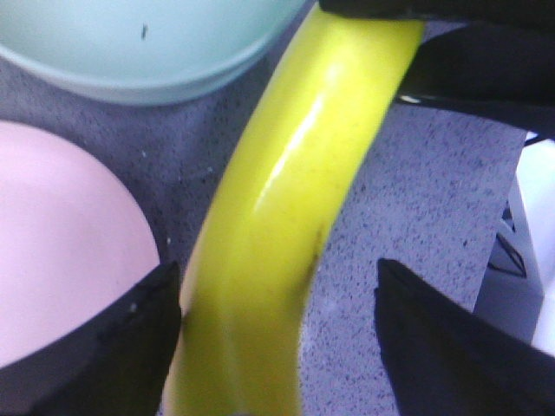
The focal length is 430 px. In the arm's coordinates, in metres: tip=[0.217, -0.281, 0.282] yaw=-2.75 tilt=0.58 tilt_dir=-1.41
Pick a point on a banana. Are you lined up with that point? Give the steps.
Banana: at (313, 126)
Going straight down, the gripper lands at: (276, 311)
Offset right in the picture ≈ 0.006 m
Offset up in the picture ≈ 0.049 m
Picture right, in the arm's axes = (cos(yaw), sin(yaw)) = (cos(-2.75), sin(-2.75)) = (-0.924, -0.382)
Picture up, in the arm's axes = (-sin(yaw), cos(yaw)) = (0.382, -0.924)
Move = offset right · picture right + offset up · picture up = 0.006 · (-0.924, -0.382) + 0.049 · (0.382, -0.924) = (0.013, -0.048) m
New position = tip + move = (0.217, -0.281) + (0.013, -0.048) = (0.230, -0.329) m
Length of the move = √(0.013² + (-0.048)²) = 0.050 m
Lined up (within 0.02 m)? 0.050 ≥ 0.02, so no
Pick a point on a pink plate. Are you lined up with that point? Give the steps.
Pink plate: at (78, 244)
Going straight down, the gripper lands at: (276, 311)
Offset right in the picture ≈ -0.090 m
Offset up in the picture ≈ 0.025 m
Picture right, in the arm's axes = (cos(yaw), sin(yaw)) = (cos(-2.75), sin(-2.75)) = (-0.924, -0.382)
Picture up, in the arm's axes = (-sin(yaw), cos(yaw)) = (0.382, -0.924)
Move = offset right · picture right + offset up · picture up = -0.090 · (-0.924, -0.382) + 0.025 · (0.382, -0.924) = (0.093, 0.011) m
New position = tip + move = (0.217, -0.281) + (0.093, 0.011) = (0.310, -0.270) m
Length of the move = √(0.093² + 0.011²) = 0.094 m
Lined up (within 0.02 m)? 0.094 ≥ 0.02, so no
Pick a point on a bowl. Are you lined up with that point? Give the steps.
Bowl: at (140, 52)
Going straight down, the gripper lands at: (276, 311)
Offset right in the picture ≈ -0.067 m
Offset up in the picture ≈ 0.148 m
Picture right, in the arm's axes = (cos(yaw), sin(yaw)) = (cos(-2.75), sin(-2.75)) = (-0.924, -0.382)
Picture up, in the arm's axes = (-sin(yaw), cos(yaw)) = (0.382, -0.924)
Move = offset right · picture right + offset up · picture up = -0.067 · (-0.924, -0.382) + 0.148 · (0.382, -0.924) = (0.118, -0.111) m
New position = tip + move = (0.217, -0.281) + (0.118, -0.111) = (0.335, -0.392) m
Length of the move = √(0.118² + (-0.111)²) = 0.162 m
Lined up (within 0.02 m)? 0.162 ≥ 0.02, so no
